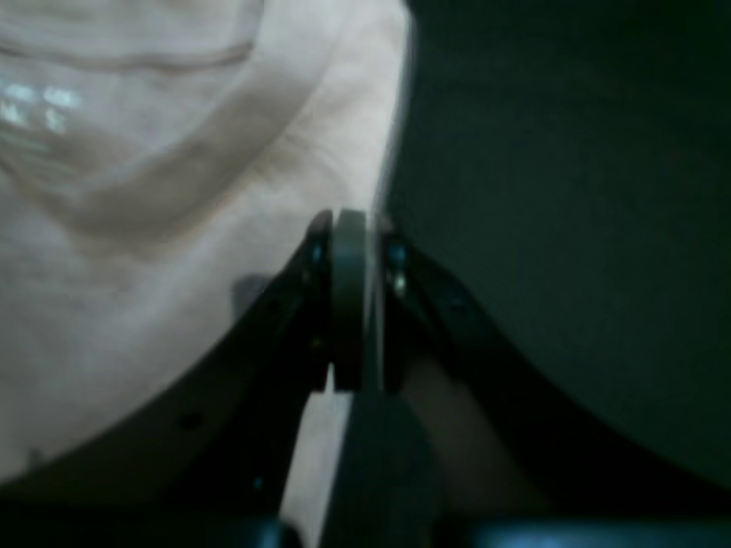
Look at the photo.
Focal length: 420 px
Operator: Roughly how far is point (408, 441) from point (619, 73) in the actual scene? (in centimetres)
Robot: 16.7
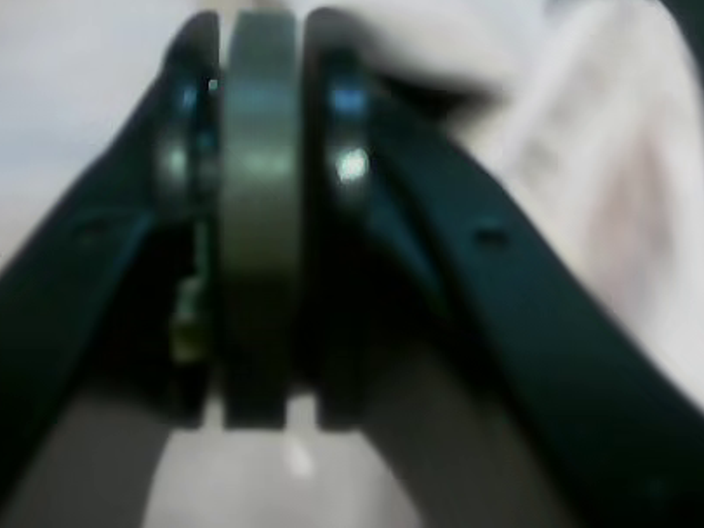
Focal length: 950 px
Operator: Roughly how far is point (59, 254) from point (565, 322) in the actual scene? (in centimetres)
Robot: 4.2
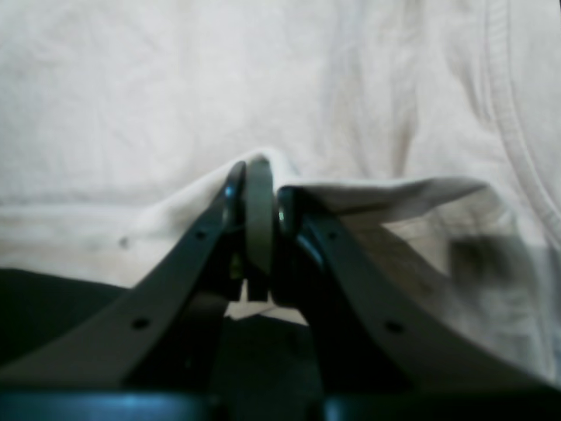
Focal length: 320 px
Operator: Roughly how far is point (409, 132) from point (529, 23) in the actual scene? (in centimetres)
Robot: 6.9
